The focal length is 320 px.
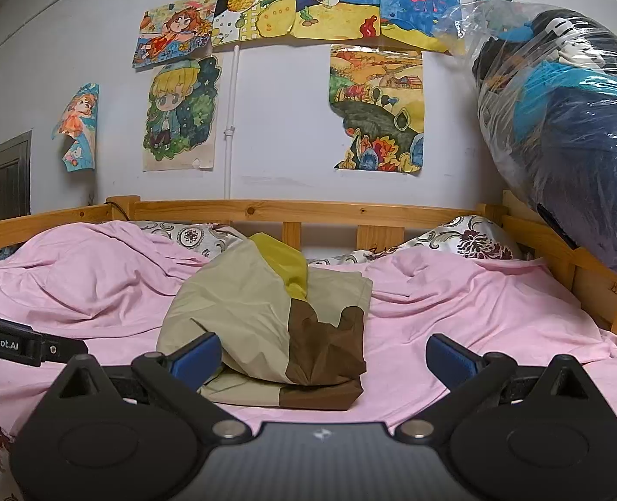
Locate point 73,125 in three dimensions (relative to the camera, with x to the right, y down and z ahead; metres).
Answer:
(-0.769, -0.412, 0.766)

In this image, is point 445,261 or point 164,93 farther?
point 164,93

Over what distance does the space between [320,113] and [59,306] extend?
77.1cm

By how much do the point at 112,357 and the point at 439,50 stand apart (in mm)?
1045

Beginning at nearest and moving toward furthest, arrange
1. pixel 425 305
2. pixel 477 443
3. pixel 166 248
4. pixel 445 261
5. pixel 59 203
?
pixel 477 443 → pixel 425 305 → pixel 445 261 → pixel 166 248 → pixel 59 203

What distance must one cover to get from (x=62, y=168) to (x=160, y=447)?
1373 millimetres

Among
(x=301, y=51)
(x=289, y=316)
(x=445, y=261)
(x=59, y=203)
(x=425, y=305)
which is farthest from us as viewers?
(x=59, y=203)

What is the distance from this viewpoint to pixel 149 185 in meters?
0.917

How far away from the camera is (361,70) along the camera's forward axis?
779mm

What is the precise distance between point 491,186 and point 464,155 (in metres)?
0.121

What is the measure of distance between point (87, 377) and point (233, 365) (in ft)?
0.905

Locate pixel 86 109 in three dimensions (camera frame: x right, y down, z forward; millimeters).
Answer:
(-762, -484, 808)

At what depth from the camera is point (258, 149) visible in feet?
2.823

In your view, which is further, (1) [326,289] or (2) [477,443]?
(1) [326,289]

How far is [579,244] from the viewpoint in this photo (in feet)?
1.102

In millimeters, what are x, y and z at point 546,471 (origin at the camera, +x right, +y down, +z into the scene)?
(40, 38, 33)

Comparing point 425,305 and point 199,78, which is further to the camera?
point 199,78

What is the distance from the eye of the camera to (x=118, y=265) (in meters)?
0.553

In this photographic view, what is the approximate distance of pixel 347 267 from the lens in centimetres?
70.9

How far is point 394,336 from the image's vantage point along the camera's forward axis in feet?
1.532

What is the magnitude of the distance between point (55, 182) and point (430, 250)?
136.8cm

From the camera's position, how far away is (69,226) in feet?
1.935

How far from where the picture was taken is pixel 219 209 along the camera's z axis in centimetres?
83.2
